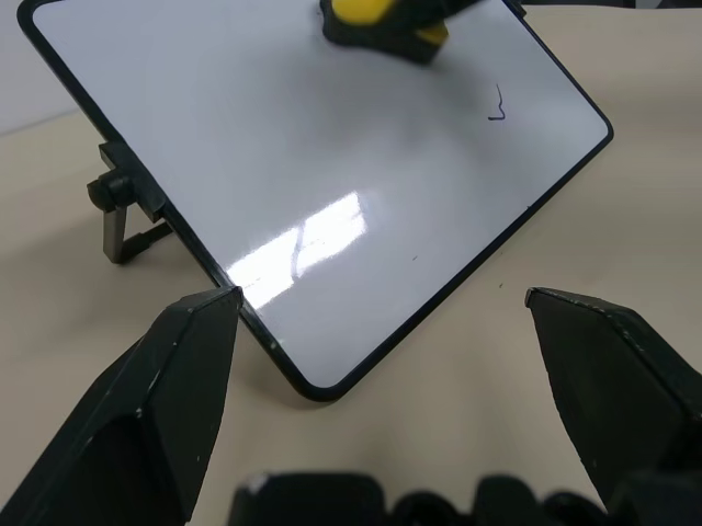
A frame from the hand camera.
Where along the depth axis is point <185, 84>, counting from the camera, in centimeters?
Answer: 17.1 centimeters
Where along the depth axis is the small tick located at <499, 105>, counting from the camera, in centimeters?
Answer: 23.5 centimeters
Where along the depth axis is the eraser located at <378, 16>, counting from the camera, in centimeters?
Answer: 20.5 centimeters
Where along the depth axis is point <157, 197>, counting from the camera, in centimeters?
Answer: 14.9 centimeters
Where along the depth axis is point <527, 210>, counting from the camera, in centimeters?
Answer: 21.7 centimeters
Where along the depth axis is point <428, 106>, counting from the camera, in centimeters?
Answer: 21.3 centimeters
